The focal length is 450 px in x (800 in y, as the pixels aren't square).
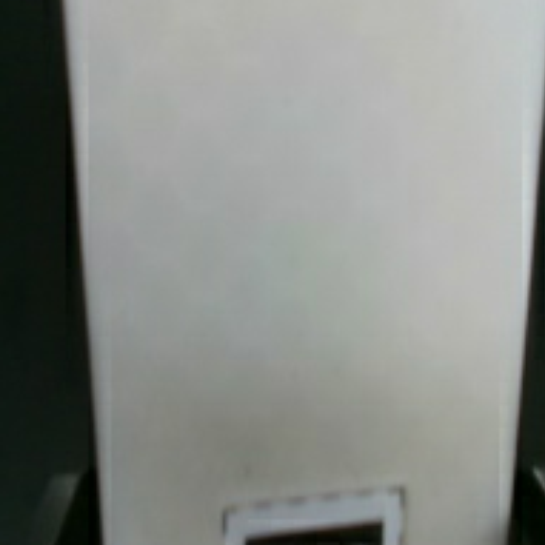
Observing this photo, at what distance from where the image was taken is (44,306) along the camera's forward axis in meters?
0.213

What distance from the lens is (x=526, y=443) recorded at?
274mm

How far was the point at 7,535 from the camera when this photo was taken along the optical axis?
0.229 metres

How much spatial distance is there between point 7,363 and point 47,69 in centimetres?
8.1

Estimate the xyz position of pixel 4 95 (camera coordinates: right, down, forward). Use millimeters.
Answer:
(-116, -43, 195)

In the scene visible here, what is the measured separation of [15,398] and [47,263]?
0.137 ft

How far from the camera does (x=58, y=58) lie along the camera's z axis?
0.196 metres

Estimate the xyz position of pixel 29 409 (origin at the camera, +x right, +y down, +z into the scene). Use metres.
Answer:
(-0.117, 0.037, 0.221)

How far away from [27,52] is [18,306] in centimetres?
6.6

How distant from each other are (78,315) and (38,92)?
59 mm

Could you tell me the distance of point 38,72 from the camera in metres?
0.196

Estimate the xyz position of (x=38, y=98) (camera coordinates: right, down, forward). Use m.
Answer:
(-0.102, -0.043, 0.197)

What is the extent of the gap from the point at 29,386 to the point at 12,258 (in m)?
0.036

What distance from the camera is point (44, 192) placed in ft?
0.670

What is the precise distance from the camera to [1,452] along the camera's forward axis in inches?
8.73

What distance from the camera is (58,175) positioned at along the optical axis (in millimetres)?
204

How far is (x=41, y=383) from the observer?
8.64 inches
